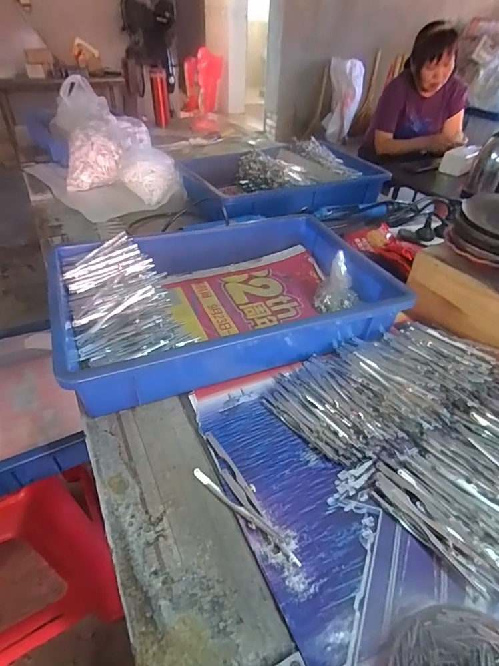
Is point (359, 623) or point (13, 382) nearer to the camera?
point (359, 623)

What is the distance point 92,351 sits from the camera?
1.488 feet

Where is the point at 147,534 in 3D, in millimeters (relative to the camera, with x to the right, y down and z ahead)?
(-86, 170, 320)

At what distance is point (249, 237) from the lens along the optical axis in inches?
26.71

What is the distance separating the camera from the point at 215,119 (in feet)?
4.922

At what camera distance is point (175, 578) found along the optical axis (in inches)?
11.64

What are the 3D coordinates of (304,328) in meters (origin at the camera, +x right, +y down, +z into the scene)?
(0.064, -0.005, 0.439)

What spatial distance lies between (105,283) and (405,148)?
1936 mm

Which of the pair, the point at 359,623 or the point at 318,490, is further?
the point at 318,490

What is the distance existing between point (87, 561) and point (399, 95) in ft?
7.114

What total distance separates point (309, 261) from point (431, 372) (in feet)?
1.004

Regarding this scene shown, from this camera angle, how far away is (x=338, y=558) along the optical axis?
0.312 m

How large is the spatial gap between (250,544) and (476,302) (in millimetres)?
403

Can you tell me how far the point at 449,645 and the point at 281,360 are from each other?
0.979 feet

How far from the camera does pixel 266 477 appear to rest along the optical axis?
1.199 ft

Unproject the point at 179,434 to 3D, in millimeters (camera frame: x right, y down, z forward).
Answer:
(-73, 107, 400)

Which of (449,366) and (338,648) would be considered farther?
(449,366)

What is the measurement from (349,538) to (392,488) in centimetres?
6.4

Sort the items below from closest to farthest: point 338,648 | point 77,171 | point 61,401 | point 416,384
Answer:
point 338,648 < point 416,384 < point 61,401 < point 77,171

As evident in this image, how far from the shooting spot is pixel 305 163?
0.967 meters

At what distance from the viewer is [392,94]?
182.0 centimetres

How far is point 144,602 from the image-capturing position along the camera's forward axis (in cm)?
28.2

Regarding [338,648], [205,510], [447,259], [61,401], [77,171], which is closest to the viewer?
[338,648]
